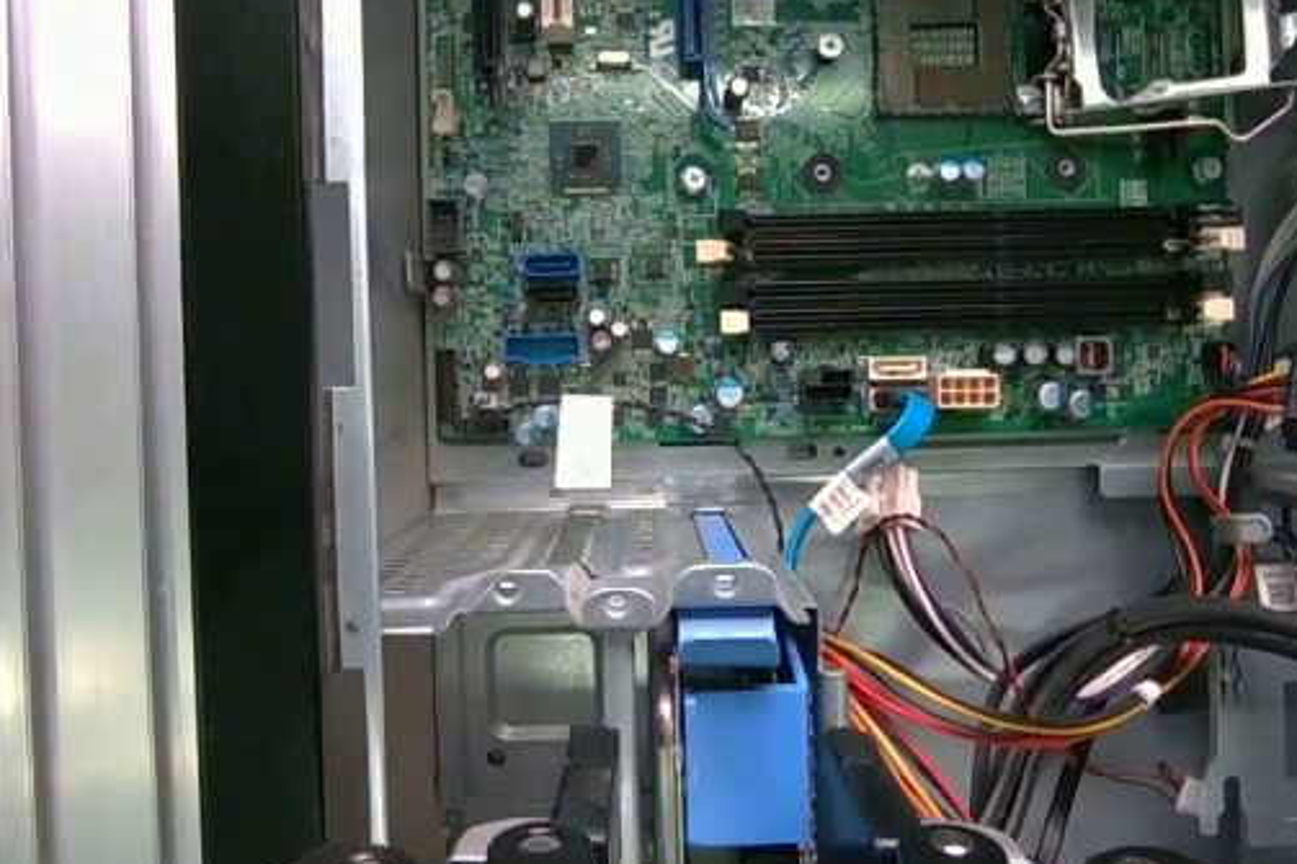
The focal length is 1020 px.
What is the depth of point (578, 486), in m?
0.247
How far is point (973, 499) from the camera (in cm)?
32.5
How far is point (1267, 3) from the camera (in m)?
0.288
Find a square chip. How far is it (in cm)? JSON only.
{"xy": [942, 29], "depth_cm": 31.3}
